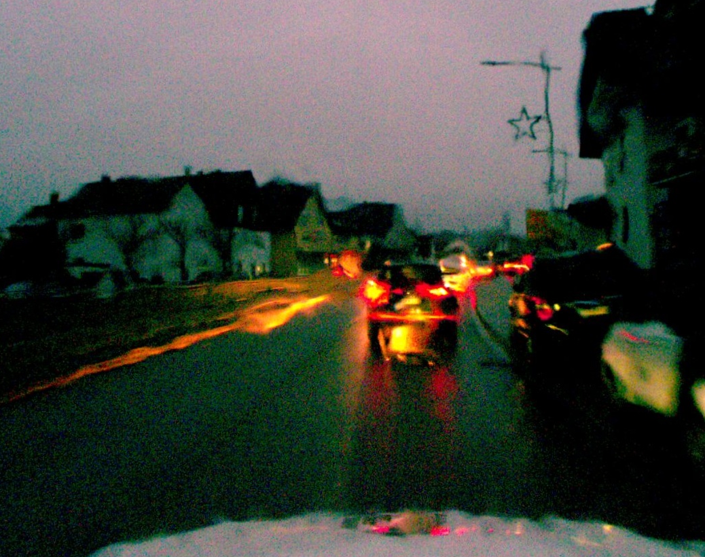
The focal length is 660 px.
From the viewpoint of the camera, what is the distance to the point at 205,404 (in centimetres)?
762

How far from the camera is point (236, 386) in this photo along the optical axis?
341 inches

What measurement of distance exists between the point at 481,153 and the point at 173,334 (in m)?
24.2

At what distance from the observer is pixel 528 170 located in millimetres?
34720

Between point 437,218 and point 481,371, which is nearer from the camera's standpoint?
point 481,371

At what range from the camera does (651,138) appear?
2103 cm

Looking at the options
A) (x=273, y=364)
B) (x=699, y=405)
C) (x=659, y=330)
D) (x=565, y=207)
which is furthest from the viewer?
(x=565, y=207)

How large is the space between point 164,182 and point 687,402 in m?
58.0

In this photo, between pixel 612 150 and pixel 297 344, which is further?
pixel 612 150

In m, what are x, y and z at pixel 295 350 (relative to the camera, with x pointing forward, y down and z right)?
(12.12, 1.29, -1.02)

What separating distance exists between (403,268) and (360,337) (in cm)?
157

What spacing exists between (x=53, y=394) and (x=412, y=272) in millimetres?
6690

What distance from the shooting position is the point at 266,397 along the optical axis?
7877 millimetres

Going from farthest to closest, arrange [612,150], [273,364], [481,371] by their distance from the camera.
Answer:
[612,150]
[273,364]
[481,371]

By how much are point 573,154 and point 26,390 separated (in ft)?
101

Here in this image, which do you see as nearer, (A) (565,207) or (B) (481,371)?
(B) (481,371)

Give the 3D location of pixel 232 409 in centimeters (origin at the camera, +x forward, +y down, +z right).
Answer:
(733, 141, -130)

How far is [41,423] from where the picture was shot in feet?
22.4

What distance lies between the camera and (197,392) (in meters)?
8.42

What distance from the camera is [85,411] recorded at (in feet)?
24.5

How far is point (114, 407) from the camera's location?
753 cm

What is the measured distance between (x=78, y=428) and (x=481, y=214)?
3059 cm

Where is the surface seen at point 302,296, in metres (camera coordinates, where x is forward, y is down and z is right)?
(27.90, 0.72, -2.08)
